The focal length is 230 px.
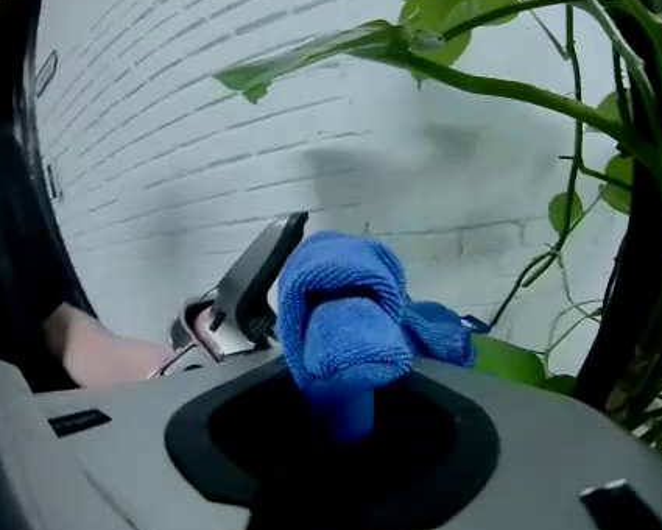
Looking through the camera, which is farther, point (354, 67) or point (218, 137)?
point (218, 137)

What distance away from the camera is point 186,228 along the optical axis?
22.09 inches

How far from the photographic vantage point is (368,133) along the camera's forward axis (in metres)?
0.377

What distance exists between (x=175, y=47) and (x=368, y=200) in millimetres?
582

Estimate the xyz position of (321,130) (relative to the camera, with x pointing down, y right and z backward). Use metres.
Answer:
(-0.249, -0.019, -0.391)

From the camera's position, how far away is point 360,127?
0.375 metres

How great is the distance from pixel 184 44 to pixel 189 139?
0.230 m

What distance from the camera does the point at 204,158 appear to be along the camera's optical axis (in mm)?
463

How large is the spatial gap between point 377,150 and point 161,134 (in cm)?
52.7

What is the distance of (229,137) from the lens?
43.0cm

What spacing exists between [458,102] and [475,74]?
0.062 m

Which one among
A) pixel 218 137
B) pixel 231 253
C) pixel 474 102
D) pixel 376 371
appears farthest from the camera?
pixel 231 253

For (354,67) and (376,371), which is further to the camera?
(354,67)

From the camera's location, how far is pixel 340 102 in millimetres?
361

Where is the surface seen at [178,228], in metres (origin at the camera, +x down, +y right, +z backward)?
(-0.088, -0.411, -0.566)

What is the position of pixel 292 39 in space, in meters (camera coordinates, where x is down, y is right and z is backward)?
(-0.416, -0.077, -0.318)

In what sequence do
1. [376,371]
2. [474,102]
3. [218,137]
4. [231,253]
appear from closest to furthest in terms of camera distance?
[376,371] < [474,102] < [218,137] < [231,253]

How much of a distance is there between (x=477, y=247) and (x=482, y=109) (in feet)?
0.872

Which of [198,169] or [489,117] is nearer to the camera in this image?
[489,117]

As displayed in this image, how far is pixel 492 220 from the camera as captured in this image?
40.1 cm

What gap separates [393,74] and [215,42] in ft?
1.259

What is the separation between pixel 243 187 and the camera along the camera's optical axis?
1.562 feet

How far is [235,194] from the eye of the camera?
1.595ft
